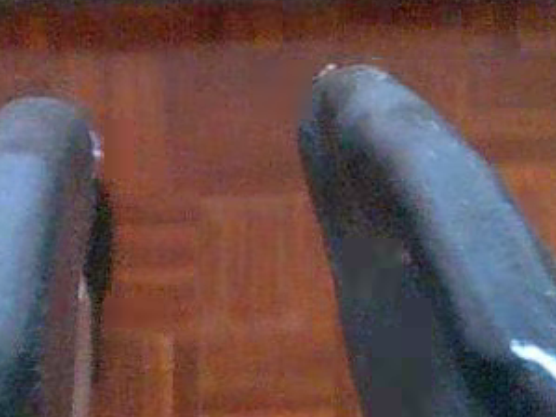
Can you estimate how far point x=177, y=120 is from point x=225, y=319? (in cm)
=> 19.8 cm.
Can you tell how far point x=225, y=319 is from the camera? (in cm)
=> 71.3 cm.
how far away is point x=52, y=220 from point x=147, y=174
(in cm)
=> 61.5 cm.
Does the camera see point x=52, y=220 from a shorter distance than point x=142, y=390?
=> Yes.
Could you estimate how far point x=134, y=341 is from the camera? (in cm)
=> 70.7 cm.
